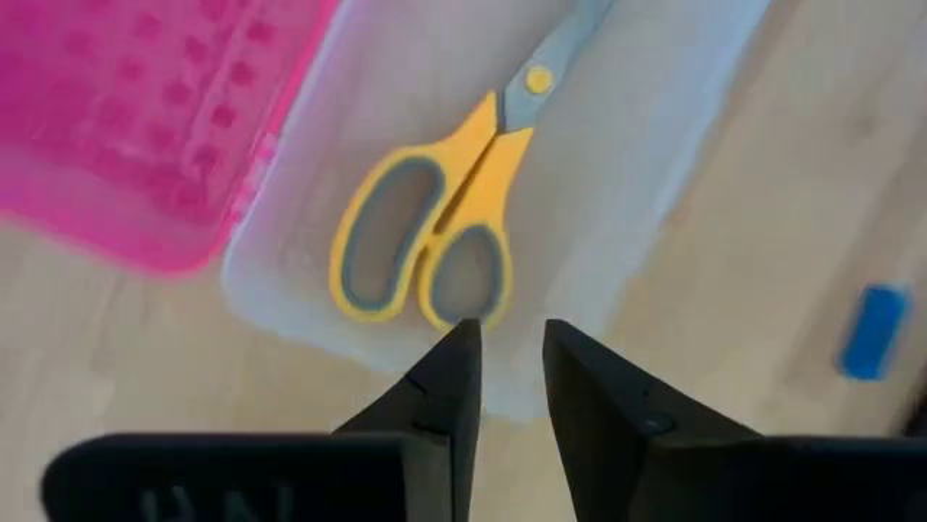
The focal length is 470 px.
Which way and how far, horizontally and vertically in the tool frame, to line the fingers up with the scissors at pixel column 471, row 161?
Left by 0.9 cm / up by 3.1 cm.
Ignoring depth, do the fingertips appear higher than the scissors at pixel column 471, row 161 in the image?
No.
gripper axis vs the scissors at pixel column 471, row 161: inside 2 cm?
No.
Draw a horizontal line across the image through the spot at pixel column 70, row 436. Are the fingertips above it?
Yes.
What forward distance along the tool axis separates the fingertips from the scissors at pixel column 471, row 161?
9.3 cm.
